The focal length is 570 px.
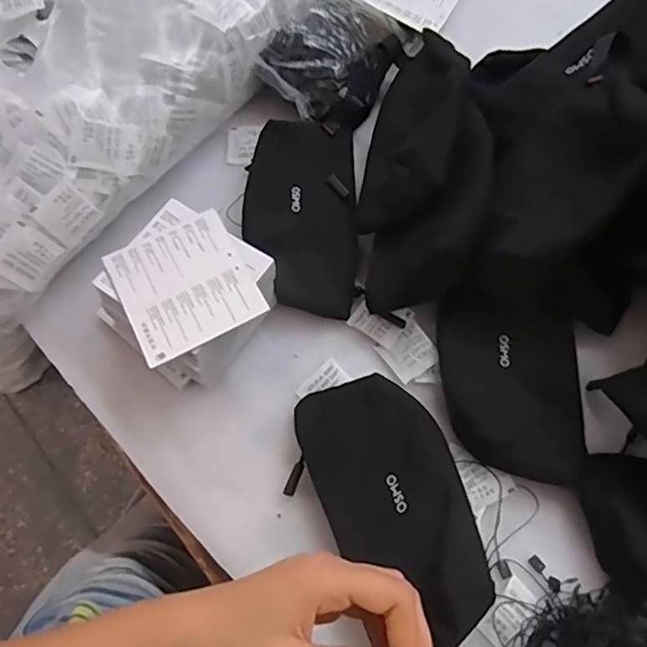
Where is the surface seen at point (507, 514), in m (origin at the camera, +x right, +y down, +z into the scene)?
(0.130, 0.135, 0.404)

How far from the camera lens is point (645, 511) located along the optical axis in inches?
13.91

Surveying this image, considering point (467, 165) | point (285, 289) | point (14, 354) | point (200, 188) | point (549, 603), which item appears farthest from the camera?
point (14, 354)

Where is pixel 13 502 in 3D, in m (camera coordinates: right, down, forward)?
(-0.640, 0.371, 1.186)

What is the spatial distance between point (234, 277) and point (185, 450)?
13.7cm

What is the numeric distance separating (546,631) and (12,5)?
0.663 meters

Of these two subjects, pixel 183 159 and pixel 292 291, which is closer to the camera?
pixel 292 291

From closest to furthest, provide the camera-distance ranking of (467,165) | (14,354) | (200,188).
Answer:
(467,165), (200,188), (14,354)

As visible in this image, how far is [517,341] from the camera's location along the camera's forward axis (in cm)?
44.5

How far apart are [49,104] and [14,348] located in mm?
883

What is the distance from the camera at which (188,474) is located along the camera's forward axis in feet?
1.402

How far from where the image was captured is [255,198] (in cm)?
48.4

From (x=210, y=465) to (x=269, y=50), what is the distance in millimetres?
366

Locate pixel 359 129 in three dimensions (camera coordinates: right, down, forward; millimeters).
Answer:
(34, -188, 556)

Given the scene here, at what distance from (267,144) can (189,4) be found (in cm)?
14.6

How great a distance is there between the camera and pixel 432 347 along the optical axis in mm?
449

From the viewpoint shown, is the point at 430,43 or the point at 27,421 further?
the point at 27,421

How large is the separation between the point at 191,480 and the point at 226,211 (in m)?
0.237

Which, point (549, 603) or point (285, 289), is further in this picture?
point (285, 289)

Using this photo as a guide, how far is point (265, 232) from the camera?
0.476m

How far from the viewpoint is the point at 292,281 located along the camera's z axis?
477mm

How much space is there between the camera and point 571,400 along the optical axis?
413 mm

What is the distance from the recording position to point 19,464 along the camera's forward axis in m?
1.227
